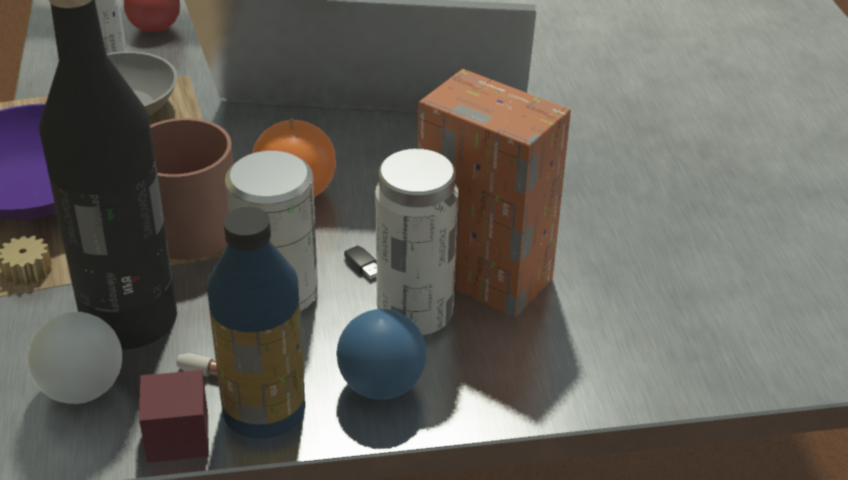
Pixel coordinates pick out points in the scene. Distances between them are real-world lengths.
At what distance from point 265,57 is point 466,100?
0.285 metres

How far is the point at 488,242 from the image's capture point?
973mm

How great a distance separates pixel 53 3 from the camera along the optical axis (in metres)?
0.807

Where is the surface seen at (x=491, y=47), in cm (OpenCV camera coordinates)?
(6.0, -17.1, 110.7)

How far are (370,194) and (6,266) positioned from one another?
31.9 centimetres

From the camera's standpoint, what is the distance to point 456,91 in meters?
0.950

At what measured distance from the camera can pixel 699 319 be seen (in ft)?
3.295

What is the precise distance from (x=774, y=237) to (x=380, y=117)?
39.3cm

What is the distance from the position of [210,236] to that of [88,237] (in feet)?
0.525

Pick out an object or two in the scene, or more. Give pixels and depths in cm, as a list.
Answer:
- ball (74, 357): 87.9 cm
- mug (192, 192): 100.9 cm

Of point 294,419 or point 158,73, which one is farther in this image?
point 158,73

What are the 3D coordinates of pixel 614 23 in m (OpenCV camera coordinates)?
(0.211, -0.239, 1.378)

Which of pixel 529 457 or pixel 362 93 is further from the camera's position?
pixel 362 93

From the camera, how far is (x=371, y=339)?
0.890 meters

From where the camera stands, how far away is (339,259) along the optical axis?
1.055 m

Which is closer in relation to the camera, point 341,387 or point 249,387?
point 249,387

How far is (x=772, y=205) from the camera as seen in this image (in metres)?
1.124

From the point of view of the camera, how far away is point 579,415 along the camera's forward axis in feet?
3.021
